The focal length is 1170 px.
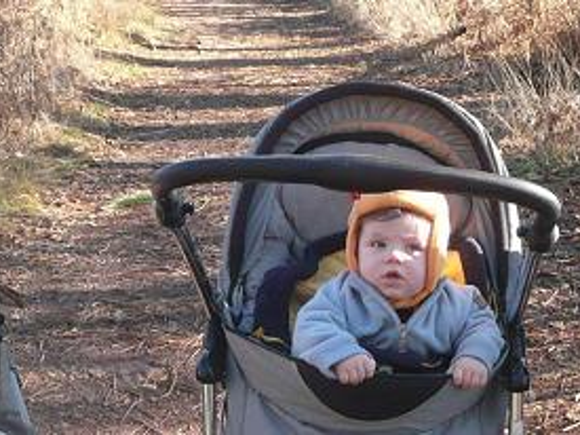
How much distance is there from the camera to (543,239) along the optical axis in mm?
2558

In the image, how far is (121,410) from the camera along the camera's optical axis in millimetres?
4380

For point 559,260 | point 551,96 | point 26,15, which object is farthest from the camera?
point 26,15

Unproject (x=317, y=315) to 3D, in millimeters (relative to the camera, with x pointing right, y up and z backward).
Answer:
(70, -249, -2962)

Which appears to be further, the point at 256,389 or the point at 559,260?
the point at 559,260

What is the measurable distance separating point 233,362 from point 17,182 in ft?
14.3

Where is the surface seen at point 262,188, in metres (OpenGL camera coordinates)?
(-0.08, 0.09, -3.57)

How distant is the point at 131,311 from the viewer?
5.33 meters

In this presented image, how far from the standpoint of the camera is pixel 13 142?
795 centimetres

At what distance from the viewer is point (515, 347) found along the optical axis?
9.34ft

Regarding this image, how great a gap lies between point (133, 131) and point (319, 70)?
418cm

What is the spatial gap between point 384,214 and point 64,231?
12.7 ft

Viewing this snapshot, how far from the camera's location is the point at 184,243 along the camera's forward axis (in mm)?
2819

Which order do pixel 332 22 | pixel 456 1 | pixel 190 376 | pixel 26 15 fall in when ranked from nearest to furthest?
pixel 190 376, pixel 26 15, pixel 456 1, pixel 332 22

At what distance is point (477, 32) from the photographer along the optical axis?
11698 mm

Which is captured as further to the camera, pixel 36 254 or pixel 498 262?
pixel 36 254

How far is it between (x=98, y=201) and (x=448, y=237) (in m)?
4.31

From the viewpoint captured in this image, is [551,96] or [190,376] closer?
[190,376]

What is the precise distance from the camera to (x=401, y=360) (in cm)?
294

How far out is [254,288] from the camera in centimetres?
342

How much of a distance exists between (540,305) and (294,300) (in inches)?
73.5

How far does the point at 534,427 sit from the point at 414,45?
394 inches

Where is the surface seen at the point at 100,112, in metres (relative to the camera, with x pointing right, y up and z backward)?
(-1.61, 0.89, -9.97)
